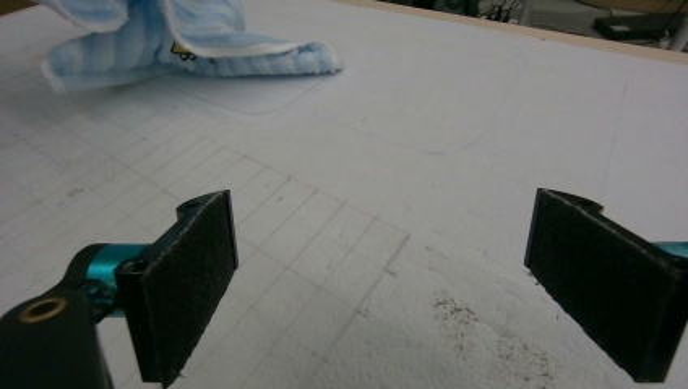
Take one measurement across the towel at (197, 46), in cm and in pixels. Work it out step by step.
True size ≈ 20.0 cm
Endpoints: (55, 46), (325, 46)
Size in pixels = 325 - 55 = 270 px
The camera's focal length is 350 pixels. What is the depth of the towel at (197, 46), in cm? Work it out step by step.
Distance from the camera = focal length · true size / size in pixels = 350 · 20.0 / 270 = 25.9 cm
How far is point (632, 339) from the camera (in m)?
0.066
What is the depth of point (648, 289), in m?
0.062
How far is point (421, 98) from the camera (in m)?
0.259
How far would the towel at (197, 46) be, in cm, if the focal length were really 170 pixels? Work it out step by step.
Distance from the camera = focal length · true size / size in pixels = 170 · 20.0 / 270 = 12.6 cm
